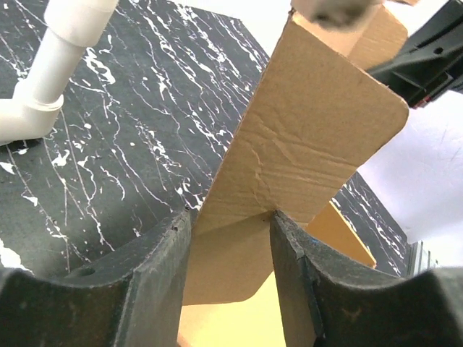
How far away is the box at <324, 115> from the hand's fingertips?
6cm
